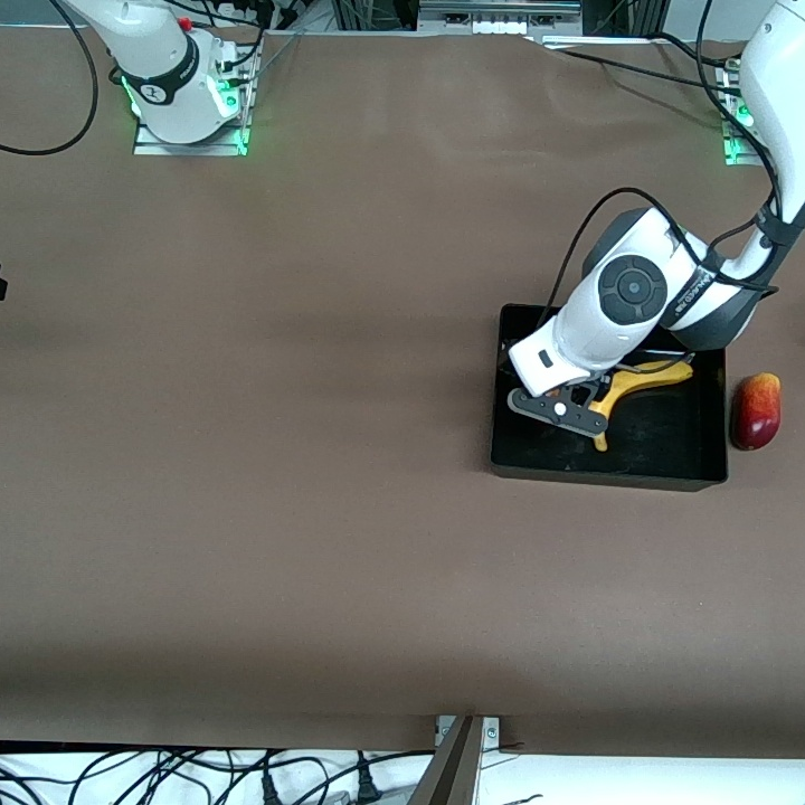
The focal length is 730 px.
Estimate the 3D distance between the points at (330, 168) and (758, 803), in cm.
115.1
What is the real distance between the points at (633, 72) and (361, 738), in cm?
117.9
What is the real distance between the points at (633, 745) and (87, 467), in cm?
87.0
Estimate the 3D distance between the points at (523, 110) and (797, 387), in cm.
65.7
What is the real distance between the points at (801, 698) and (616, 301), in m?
0.645
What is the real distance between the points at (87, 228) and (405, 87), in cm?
59.0
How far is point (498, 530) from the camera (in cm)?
105.5
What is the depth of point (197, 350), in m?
1.144
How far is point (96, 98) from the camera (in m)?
1.294
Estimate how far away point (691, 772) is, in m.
0.957
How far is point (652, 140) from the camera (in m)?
1.269
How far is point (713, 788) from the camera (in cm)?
95.2
